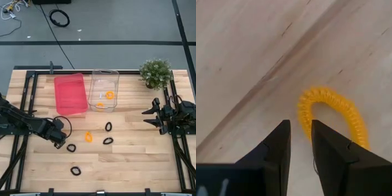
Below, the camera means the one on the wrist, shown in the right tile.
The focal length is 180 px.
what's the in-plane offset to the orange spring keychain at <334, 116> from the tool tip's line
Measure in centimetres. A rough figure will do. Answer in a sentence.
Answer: In the plane at right angles to the fingers, the tool must move to align with the orange spring keychain at <334, 116> by 2 centimeters to the right and 0 centimeters up.
